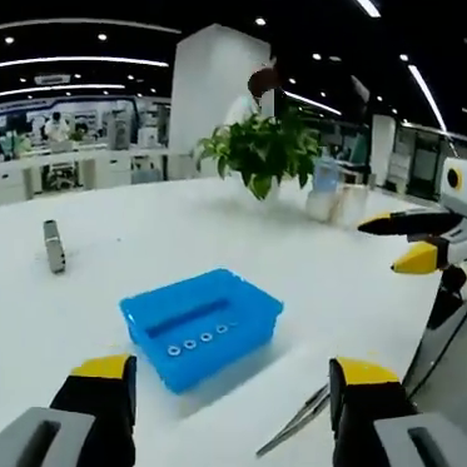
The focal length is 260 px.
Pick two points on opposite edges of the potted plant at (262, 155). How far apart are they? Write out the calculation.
Real size ≈ 32.5 cm
Edge pixels: (218, 170), (316, 139)
Apparent size = √((316 − 218)² + (170 − 139)²) = 103 px
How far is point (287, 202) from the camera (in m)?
1.007
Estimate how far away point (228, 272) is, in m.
0.374
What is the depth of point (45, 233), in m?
0.396
